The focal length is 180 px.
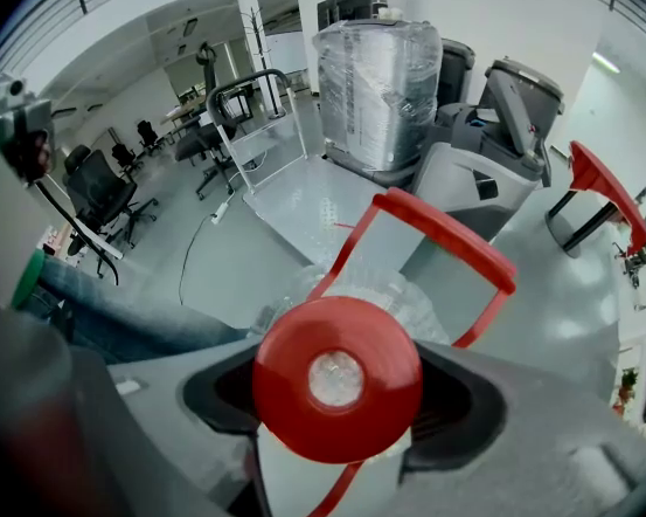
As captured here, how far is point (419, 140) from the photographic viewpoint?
905mm

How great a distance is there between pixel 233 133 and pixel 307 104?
220.2cm

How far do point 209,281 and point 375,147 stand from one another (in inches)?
53.33

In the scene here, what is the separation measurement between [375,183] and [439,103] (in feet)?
3.13

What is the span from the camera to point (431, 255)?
0.95 metres

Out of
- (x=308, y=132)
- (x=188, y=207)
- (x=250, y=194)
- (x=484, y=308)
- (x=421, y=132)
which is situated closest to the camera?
(x=484, y=308)

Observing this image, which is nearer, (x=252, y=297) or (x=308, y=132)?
(x=252, y=297)

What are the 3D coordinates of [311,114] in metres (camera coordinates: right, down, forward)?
(-0.228, -2.251, 2.313)

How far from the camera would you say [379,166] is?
3.293 ft

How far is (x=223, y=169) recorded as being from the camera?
1.53 m

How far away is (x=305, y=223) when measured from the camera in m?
0.95

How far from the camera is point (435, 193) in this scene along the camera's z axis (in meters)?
0.78

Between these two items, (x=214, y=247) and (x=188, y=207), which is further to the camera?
(x=188, y=207)

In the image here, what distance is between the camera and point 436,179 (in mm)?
726

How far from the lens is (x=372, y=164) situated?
3.349ft

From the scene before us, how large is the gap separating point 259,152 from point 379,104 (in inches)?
29.35

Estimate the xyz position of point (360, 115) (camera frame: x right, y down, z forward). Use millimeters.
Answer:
(197, -815, 823)

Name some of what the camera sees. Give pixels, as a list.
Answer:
- red cap (337, 377)
- red carrying handle (455, 247)
